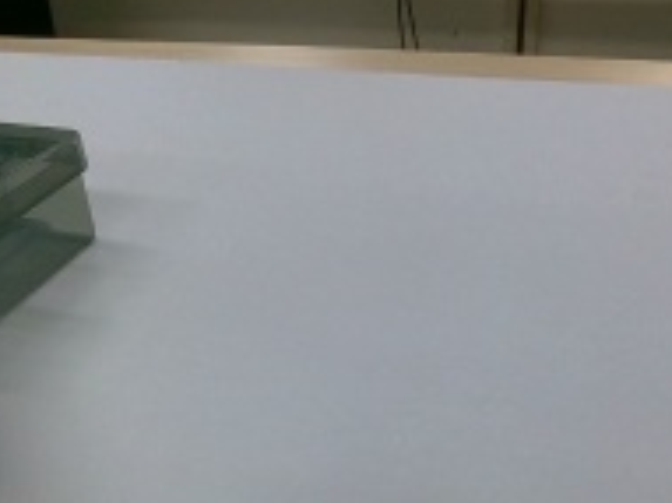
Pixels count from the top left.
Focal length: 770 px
the surface at (135, 107) z distance from camera (cm): 44.1
measured distance the surface at (51, 202) to the surface at (103, 177) (cm): 8.0
true distance the surface at (135, 107) to the surface at (525, 58) (cm): 25.9
the surface at (51, 202) z distance from camera (cm): 28.3
more distant: the surface at (525, 58) or the surface at (248, 251): surface at (525, 58)
d(the surface at (620, 272), the surface at (392, 378)) (cm): 9.4
